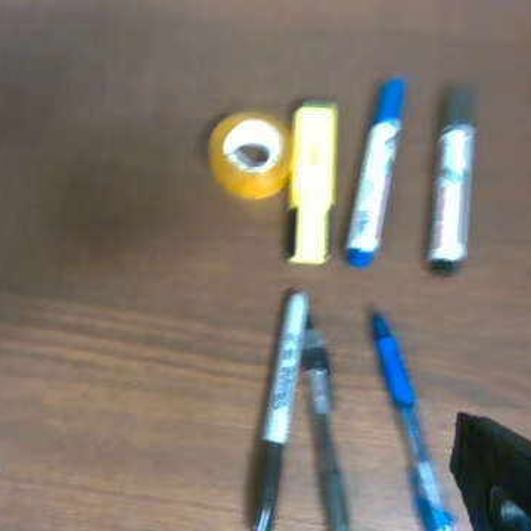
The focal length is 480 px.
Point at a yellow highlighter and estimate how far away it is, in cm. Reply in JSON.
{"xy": [314, 117], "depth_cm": 32.5}
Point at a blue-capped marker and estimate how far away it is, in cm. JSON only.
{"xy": [365, 236], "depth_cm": 29.5}
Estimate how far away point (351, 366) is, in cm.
28.5
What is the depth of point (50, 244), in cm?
31.4
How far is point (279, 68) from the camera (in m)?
0.36
